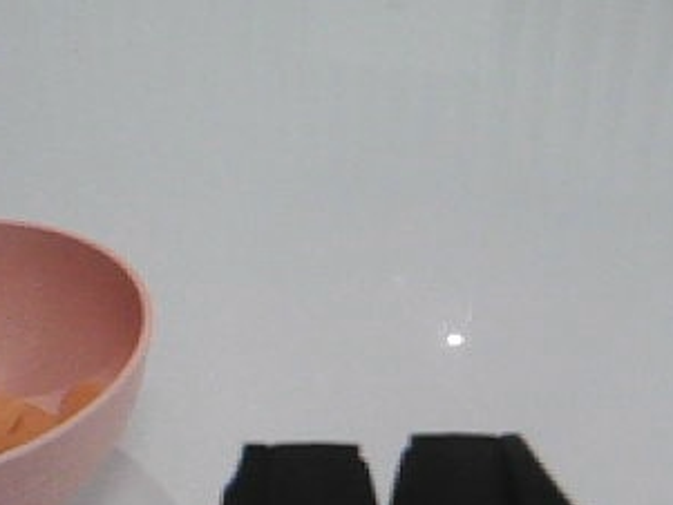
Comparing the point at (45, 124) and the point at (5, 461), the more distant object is the point at (45, 124).
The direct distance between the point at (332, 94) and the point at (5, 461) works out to 0.392 metres.
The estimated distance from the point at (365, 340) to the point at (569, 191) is 0.165 metres.
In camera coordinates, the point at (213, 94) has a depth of 0.638 metres.
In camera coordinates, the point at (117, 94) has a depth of 0.637 metres.
